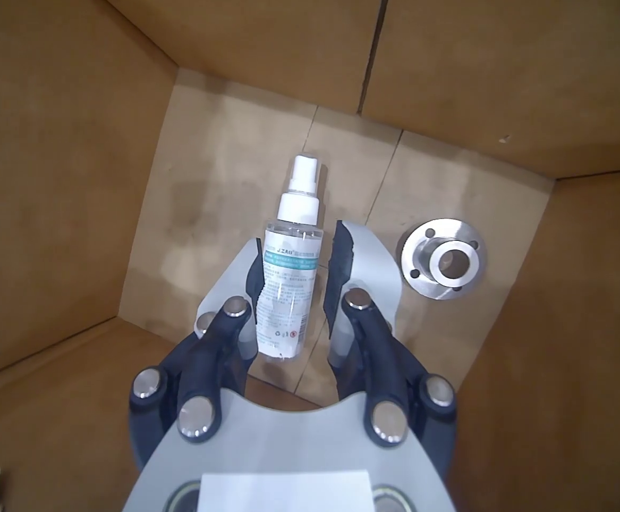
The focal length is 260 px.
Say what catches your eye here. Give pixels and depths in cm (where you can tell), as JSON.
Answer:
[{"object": "spray bottle", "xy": [289, 270]}, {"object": "metal flange", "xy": [441, 262], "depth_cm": 17.6}]

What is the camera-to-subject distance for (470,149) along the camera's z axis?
0.17 m

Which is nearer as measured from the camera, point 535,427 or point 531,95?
point 531,95

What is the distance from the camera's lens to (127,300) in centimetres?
22.0

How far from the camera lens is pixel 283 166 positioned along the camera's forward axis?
0.19 meters

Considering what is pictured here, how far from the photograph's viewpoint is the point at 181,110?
0.19 meters

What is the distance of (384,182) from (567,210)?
0.11 metres

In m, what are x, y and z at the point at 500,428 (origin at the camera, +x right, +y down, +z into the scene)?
(0.110, 0.100, 0.146)

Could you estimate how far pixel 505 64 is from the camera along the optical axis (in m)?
0.09

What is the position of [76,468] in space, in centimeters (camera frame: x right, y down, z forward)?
(-10.9, 10.0, 10.7)

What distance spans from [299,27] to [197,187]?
13.7 cm

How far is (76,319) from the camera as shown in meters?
0.18

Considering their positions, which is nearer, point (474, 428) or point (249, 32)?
point (249, 32)

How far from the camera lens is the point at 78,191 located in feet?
0.48

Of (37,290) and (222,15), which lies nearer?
(222,15)

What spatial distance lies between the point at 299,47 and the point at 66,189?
15.5cm

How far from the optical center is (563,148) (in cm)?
12.4

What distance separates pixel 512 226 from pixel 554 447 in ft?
0.42
